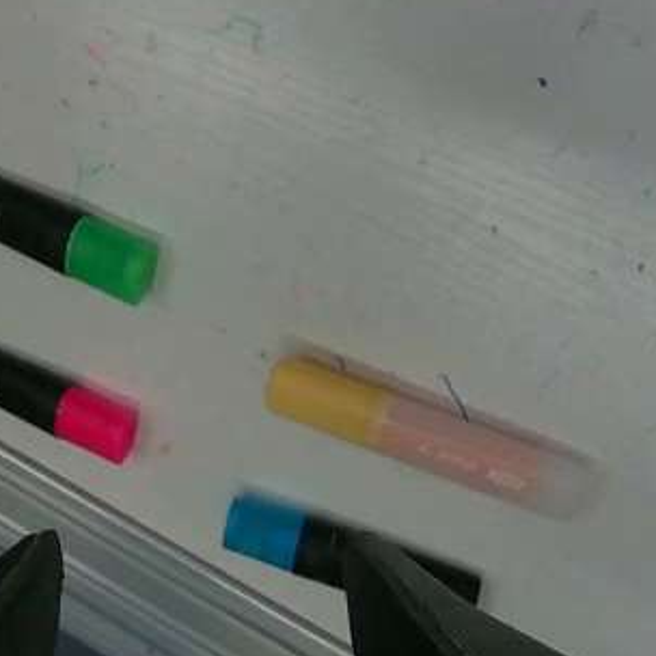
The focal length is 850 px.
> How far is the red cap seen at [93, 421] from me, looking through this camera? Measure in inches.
14.5
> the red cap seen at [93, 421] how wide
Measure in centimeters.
2.4
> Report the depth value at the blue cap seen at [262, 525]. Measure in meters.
0.358
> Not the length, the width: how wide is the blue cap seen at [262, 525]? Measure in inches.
1.2
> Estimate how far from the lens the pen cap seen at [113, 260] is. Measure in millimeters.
326
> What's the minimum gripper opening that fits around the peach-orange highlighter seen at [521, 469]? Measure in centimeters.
2.4
